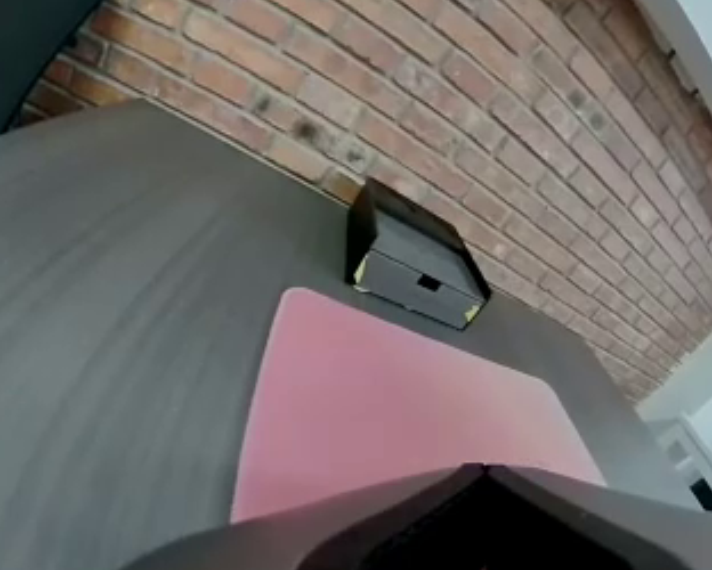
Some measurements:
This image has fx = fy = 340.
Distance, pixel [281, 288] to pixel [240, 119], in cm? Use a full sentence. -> Between pixel [281, 288] and pixel [240, 119], the distance is 39.7 centimetres.
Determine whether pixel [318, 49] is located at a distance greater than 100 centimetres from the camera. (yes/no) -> No
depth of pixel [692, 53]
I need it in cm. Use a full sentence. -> The camera's distance to pixel [692, 53] comes out to 37.5 centimetres.
